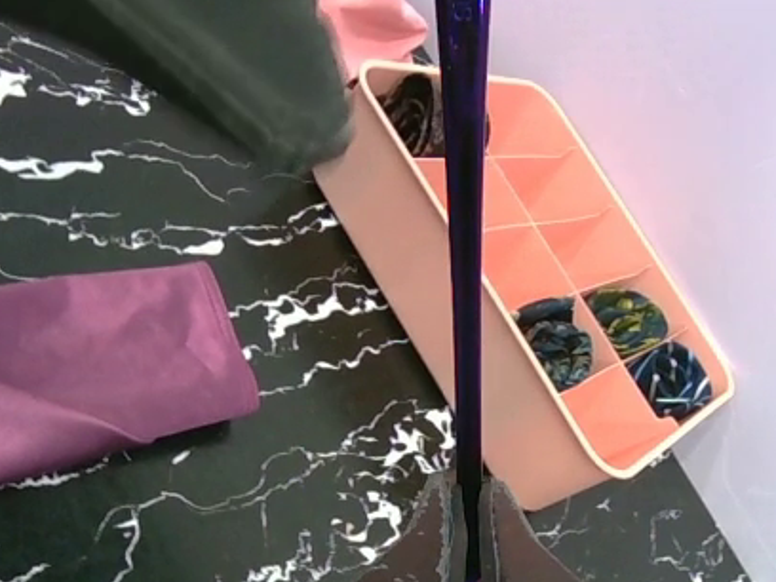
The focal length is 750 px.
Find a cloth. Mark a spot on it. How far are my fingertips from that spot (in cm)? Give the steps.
Where the fingertips would meet: pixel (472, 495), depth ~ 14.9 cm
Cloth: pixel (2, 385), depth ~ 29.3 cm
Ahead = object depth - fingertip depth = 29.3 - 14.9 = 14.4 cm
Right of the fingertips ~ -18.8 cm
Down from the fingertips ~ -2.4 cm
Distance = sqrt(ahead**2 + right**2 + down**2) = sqrt(14.4**2 + (-18.8)**2 + (-2.4)**2) = 23.8 cm
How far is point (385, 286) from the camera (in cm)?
49.1
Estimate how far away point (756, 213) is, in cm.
56.3
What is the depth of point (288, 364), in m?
0.421
